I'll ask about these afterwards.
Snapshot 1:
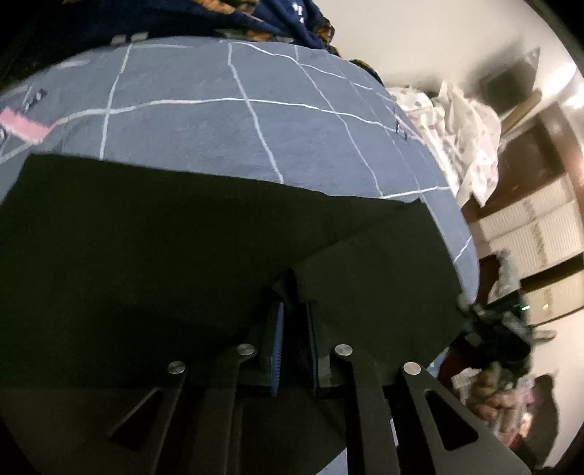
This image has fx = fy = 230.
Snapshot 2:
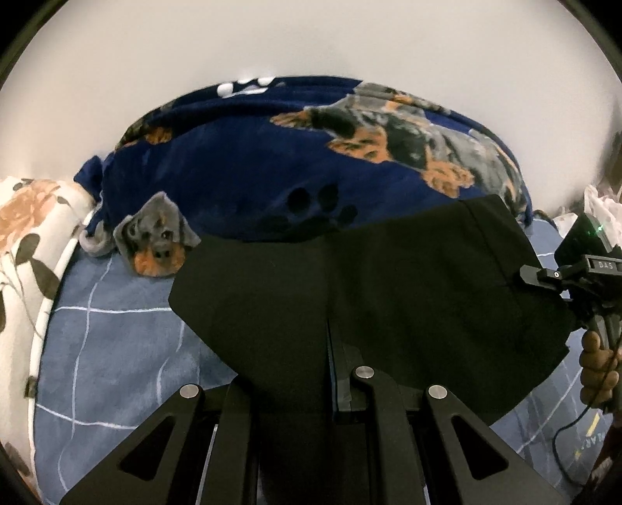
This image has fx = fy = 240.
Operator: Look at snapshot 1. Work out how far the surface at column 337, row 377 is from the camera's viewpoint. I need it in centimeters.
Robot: 6.6 centimetres
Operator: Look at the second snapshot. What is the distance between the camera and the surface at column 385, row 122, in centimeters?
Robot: 23.4 centimetres
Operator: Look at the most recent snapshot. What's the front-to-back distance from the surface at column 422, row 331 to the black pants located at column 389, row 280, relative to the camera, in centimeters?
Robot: 2.3 centimetres
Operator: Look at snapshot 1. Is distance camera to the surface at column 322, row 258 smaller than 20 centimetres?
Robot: yes
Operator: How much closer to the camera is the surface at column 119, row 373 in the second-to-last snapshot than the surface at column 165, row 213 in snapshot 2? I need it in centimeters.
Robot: 11.7 centimetres
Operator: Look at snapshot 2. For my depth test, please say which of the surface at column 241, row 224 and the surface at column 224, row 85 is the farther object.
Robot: the surface at column 224, row 85
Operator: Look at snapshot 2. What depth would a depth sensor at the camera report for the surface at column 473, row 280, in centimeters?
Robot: 16.9 centimetres
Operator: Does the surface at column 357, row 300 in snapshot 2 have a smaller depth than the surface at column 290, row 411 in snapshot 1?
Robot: no
